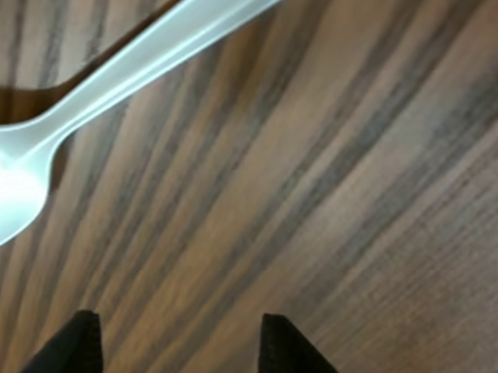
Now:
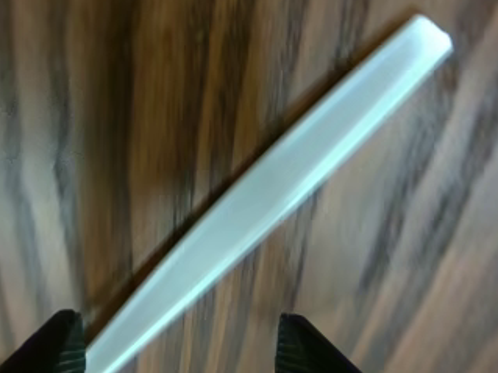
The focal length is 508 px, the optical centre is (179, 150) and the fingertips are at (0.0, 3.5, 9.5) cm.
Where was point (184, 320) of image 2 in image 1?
[154, 87]
